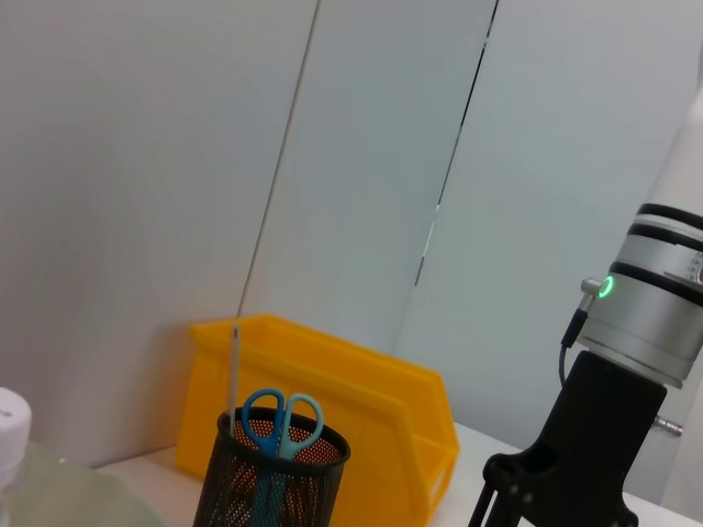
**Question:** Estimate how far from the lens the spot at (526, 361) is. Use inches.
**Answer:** Roughly 36.3 in

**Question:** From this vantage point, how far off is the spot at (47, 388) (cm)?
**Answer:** Roughly 46.0 cm

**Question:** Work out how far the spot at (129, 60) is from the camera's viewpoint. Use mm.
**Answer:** Roughly 436 mm

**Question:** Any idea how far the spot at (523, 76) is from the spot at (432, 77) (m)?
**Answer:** Roughly 0.163 m

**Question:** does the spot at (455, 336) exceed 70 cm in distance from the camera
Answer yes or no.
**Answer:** Yes

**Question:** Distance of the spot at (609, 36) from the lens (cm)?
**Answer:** Roughly 87.6 cm

